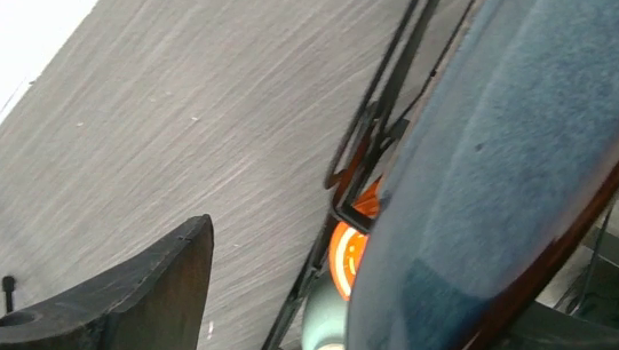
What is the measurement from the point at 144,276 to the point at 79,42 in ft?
1.521

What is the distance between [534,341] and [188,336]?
0.081 meters

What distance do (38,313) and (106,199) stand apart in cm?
48.8

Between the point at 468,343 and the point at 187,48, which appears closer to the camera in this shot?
the point at 468,343

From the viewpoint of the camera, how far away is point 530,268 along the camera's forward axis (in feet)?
0.230

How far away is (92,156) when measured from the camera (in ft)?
1.723

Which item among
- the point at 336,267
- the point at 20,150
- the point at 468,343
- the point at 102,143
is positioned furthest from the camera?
the point at 20,150

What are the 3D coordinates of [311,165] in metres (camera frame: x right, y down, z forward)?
(0.002, -0.008, 0.409)

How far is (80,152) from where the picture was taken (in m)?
0.531

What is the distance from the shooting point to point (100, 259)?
565mm

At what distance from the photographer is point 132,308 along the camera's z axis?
82 millimetres

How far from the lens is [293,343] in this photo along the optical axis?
0.467m

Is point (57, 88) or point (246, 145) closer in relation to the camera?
point (246, 145)

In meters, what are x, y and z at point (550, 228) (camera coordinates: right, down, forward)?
(0.033, 0.007, 0.068)

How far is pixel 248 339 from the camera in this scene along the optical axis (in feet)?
1.624

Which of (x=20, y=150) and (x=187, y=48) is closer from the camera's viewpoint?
(x=187, y=48)

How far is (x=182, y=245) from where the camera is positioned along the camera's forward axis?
11.7cm

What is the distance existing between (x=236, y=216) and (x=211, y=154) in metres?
0.062

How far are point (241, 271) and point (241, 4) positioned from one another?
0.243 m

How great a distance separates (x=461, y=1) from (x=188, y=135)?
0.864ft

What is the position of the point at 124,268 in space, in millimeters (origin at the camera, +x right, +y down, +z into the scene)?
(-39, 19, 103)

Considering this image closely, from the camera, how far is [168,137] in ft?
1.544

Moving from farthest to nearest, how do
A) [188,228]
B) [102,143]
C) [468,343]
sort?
[102,143]
[188,228]
[468,343]
